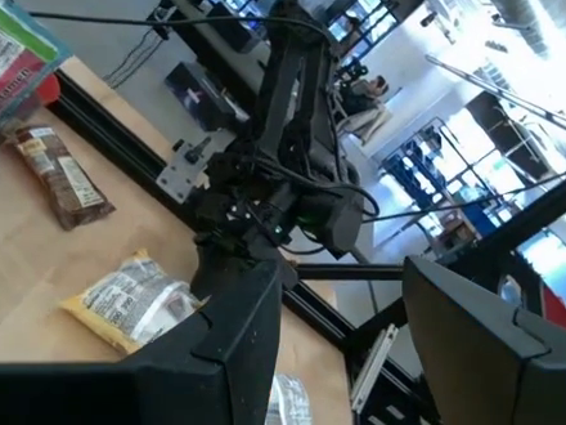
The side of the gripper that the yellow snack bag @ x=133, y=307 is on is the left.
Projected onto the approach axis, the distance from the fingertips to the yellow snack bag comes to 23.3 centimeters.
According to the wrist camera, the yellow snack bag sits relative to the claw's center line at 17.3 centimeters down.
